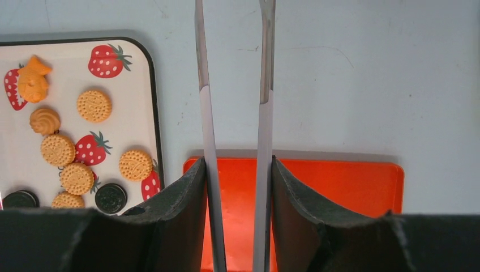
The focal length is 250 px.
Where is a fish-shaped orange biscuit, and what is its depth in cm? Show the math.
Location: (32, 81)
Edges: (28, 101), (37, 57)
Size in the image = sqrt((37 - 28)^2 + (101 - 57)^2) = 45 px
Real size: about 6.3 cm
Distance from the camera = focal length * real size / size in the image = 250 * 6.3 / 45 = 35.0 cm
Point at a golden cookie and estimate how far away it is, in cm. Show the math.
Location: (135, 166)
Edges: (119, 165), (152, 165)
Size in the image = 152 - 119 = 33 px
Real size: about 5.0 cm
Distance from the camera = focal length * real size / size in the image = 250 * 5.0 / 33 = 37.9 cm
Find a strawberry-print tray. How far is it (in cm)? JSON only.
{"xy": [120, 75], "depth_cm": 34.8}
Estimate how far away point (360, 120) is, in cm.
35.2
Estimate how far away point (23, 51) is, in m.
0.34
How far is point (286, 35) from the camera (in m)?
0.34
